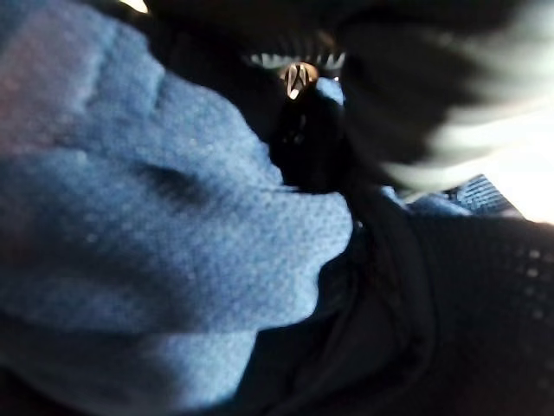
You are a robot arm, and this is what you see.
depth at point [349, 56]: 66 millimetres
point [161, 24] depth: 72 millimetres
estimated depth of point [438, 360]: 80 millimetres
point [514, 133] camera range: 64 millimetres
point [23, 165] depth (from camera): 62 millimetres
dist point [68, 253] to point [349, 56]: 83 millimetres
